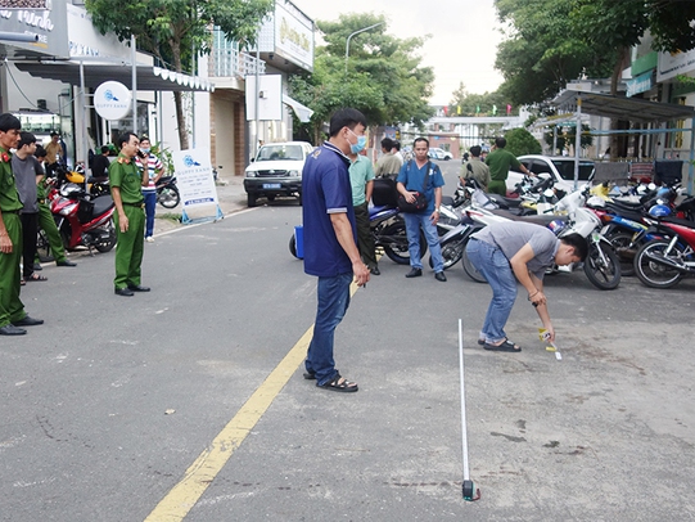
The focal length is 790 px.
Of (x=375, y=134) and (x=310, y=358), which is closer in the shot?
(x=310, y=358)

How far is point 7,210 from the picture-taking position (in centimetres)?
678

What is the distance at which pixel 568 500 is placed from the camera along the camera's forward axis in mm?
3706

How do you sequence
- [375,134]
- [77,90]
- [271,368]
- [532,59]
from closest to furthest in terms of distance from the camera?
[271,368] → [77,90] → [532,59] → [375,134]

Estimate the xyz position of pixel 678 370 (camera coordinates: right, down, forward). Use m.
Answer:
(2.52, 0.84, 6.02)

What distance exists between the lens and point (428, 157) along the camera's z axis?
981cm

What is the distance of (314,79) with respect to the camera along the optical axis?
43285mm

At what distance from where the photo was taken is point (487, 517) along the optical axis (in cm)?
352

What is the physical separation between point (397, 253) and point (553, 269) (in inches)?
89.1

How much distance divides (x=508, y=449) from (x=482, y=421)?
1.46ft

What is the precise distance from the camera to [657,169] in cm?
1351

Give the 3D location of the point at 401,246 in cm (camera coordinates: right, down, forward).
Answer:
(74, -20, 1081)

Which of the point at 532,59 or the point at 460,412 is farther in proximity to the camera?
the point at 532,59

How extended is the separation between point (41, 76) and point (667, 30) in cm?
1289

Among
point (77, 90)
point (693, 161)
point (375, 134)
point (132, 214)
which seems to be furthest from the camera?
point (375, 134)

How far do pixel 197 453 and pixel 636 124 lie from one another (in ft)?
82.5

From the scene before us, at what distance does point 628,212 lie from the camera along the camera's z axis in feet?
32.6

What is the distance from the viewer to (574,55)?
104ft

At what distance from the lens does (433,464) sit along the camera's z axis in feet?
13.4

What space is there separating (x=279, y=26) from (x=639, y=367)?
31.4 m

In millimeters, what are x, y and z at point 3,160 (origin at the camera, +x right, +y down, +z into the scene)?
(-2984, -874, 6750)

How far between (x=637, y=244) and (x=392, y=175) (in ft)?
11.9

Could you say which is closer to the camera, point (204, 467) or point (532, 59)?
point (204, 467)
